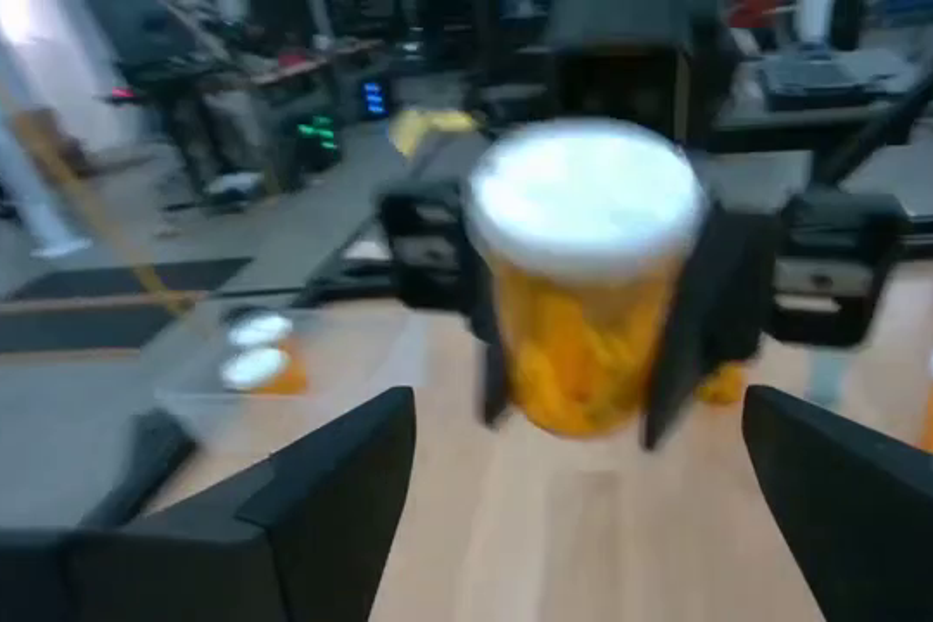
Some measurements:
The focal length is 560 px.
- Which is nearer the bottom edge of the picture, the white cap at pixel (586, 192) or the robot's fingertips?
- The robot's fingertips are closer to the bottom edge than the white cap at pixel (586, 192).
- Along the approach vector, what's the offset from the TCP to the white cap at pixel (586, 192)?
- It's 1.3 cm.
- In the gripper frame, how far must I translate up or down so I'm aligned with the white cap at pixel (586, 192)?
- Approximately 4.1 cm up.
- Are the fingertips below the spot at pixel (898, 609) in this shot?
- No.
